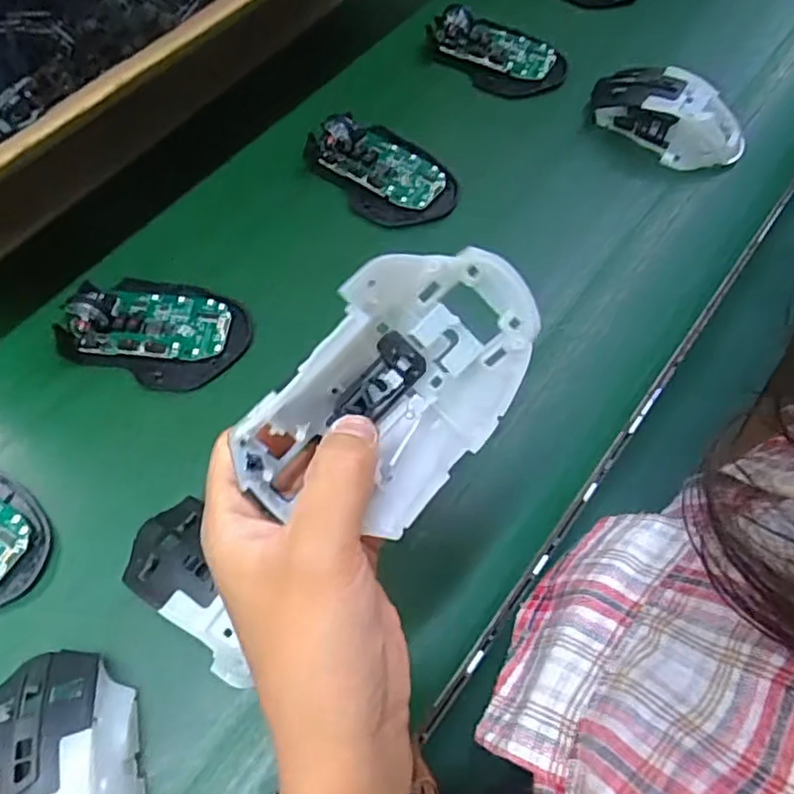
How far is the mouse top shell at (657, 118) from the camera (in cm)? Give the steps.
Edges: (603, 77), (740, 159)
Actual span: about 12.0 cm
Span in pixels = sqrt((740 - 603)^2 + (159 - 77)^2) = 160 px
Focal length: about 650 px
Distance from the camera = focal length * actual span / span in pixels = 650 * 12.0 / 160 = 48.8 cm
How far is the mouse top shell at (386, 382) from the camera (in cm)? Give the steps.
Edges: (489, 251), (283, 523)
Actual span: about 12.1 cm
Span in pixels = sqrt((489 - 283)^2 + (523 - 251)^2) = 341 px
Distance from the camera = focal length * actual span / span in pixels = 650 * 12.1 / 341 = 23.1 cm
